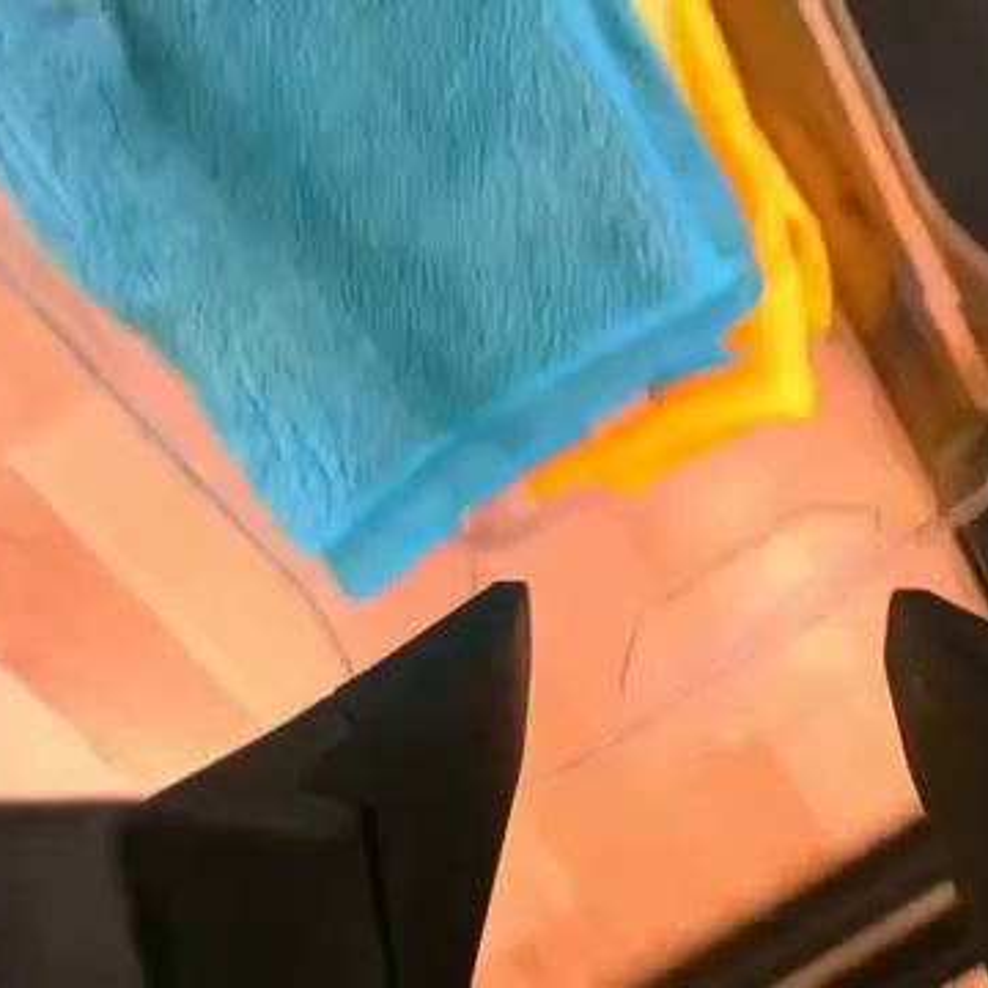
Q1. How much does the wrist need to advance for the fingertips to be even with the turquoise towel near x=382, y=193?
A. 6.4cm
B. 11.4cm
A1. B.

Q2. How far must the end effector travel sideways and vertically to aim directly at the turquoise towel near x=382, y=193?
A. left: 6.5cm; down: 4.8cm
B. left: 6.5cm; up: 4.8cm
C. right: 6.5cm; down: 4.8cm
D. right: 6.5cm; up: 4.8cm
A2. B.

